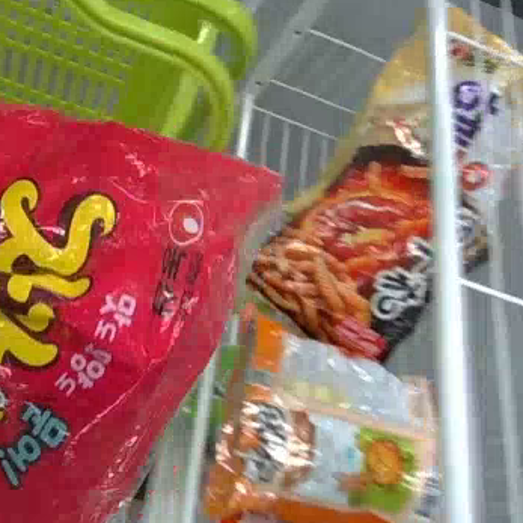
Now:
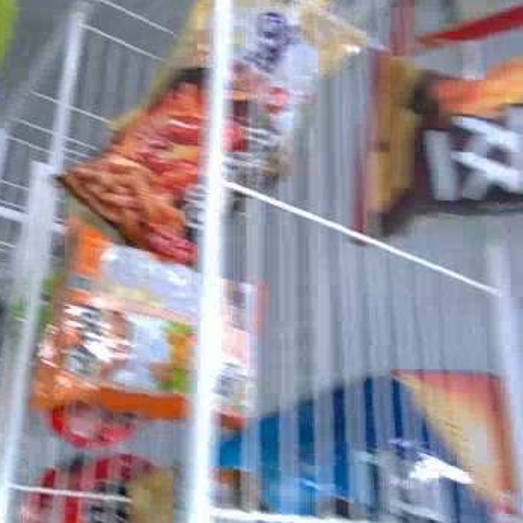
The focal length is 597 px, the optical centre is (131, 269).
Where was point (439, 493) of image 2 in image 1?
out of view
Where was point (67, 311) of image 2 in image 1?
[245, 410]
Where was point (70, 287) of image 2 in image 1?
[247, 382]
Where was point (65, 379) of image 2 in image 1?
[242, 485]
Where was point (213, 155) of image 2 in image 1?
[444, 252]
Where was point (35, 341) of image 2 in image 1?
[208, 439]
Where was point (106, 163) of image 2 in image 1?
[282, 248]
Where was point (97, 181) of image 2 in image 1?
[272, 267]
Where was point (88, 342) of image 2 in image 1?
[269, 446]
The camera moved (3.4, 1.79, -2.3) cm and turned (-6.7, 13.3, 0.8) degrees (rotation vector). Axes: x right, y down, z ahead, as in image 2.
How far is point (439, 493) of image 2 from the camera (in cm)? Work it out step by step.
In image 1: out of view, so can't triangulate
Depth by eye: about 37.0 cm
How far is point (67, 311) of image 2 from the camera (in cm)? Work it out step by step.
In image 1: (245, 410)
Lens distortion: small
Corrected for the turn = (245, 410) rotated by (6.7, -13.3, -0.8) degrees = (105, 335)
Parallax in x = 105 - 67 = 38 px
Pixels from centre = 105 - 131 = -26 px
Depth = (focal length * move right - pixels from centre * move ahead) / parallax = (597 * 3.4 - (-26) * (-2.3)) / 38 = (2029.8 - 59.8) / 38 = 1970 / 38 = 51.8 cm
